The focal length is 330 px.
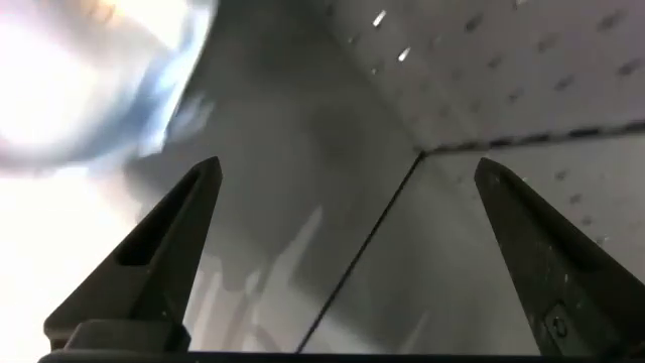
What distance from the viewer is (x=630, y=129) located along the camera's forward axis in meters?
0.159

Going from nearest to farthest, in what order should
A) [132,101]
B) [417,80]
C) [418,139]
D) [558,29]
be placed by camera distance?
[558,29] < [132,101] < [417,80] < [418,139]

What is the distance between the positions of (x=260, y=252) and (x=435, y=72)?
154 millimetres

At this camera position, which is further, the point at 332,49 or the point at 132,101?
the point at 332,49

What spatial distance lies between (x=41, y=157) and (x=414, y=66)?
0.667ft

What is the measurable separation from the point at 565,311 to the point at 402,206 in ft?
0.636

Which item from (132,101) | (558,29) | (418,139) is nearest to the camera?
(558,29)

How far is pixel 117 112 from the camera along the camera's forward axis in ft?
0.558

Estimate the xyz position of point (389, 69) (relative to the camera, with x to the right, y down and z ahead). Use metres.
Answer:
(0.047, -0.074, 0.217)

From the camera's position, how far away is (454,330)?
0.989ft

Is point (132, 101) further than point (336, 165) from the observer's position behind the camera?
No

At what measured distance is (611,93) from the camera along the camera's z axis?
15.1 cm

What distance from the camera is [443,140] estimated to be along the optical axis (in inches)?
9.52

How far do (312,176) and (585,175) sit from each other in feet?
0.546

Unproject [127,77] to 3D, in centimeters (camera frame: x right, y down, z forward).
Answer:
(-9.9, -5.4, 17.1)

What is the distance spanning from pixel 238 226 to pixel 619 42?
7.94 inches

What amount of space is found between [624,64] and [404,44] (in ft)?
0.335

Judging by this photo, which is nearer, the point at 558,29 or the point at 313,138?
the point at 558,29

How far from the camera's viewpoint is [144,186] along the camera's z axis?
174mm

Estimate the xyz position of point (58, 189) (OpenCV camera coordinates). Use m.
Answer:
(-0.122, 0.003, 0.155)

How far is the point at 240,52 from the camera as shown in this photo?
0.199 metres

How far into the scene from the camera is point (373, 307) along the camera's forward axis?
0.253 metres

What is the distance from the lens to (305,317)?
0.222m
